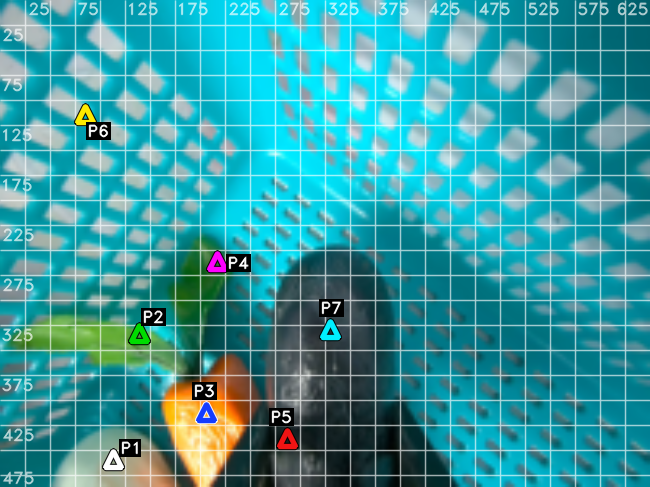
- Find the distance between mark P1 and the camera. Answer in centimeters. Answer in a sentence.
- Mark P1 has a depth from the camera of 11.8 centimeters.
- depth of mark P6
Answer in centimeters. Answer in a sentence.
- Along the camera's viewing axis, mark P6 is 8.9 centimeters out.
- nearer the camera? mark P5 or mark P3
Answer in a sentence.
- Looking at mark P5 and mark P3, the camera sits closer to mark P5.
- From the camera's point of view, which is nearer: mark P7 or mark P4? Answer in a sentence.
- In the comparison between mark P7 and mark P4, the closer to the camera is mark P7.
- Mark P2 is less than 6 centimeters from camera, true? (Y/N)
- N.
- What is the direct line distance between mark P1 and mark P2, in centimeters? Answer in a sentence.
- The real-world distance between mark P1 and mark P2 is approximately 5.6 centimeters.
